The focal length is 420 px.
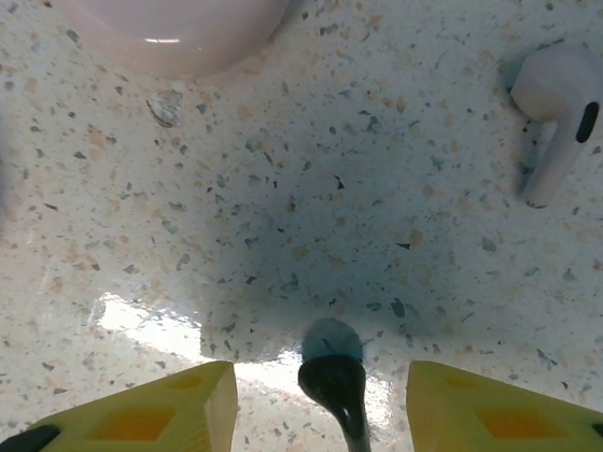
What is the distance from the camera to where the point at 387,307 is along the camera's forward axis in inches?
4.09

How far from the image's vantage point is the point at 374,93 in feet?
0.305

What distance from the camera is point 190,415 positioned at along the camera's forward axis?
2.66 inches

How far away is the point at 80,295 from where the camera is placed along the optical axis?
0.356 ft

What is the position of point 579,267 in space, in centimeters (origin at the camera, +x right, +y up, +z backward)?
(6.7, -1.0, -9.8)

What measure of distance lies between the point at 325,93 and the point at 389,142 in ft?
0.059

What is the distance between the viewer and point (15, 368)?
0.375ft

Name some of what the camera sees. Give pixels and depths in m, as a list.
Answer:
- speckled table [292,232]: 0.101 m

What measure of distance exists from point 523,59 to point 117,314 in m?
0.114

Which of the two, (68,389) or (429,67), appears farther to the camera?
(68,389)

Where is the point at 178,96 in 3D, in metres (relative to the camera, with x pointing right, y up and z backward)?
(-0.028, 0.029, -0.096)

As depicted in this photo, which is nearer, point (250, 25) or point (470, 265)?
point (250, 25)

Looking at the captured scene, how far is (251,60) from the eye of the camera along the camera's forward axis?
0.093 metres

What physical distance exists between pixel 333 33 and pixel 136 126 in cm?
4.9

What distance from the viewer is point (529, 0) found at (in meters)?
0.087

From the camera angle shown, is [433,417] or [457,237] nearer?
[433,417]

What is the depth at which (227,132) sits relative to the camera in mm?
97

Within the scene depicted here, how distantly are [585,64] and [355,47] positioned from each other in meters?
0.046
